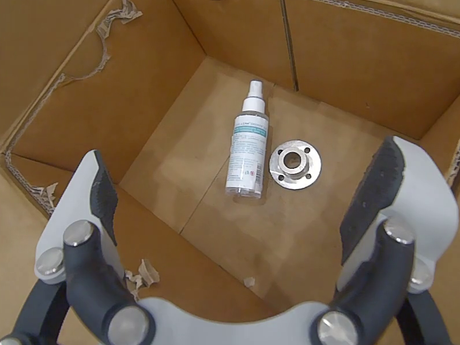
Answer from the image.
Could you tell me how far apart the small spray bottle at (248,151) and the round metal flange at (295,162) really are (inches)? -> Roughly 2.3 in in a straight line.
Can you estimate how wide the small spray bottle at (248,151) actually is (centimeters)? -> Roughly 3.9 cm.
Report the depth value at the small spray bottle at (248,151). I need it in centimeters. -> Estimated at 29.7 cm.
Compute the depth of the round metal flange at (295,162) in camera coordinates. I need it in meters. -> I'd estimate 0.313 m.
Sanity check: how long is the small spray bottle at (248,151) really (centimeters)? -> Roughly 14.0 cm at its longest.
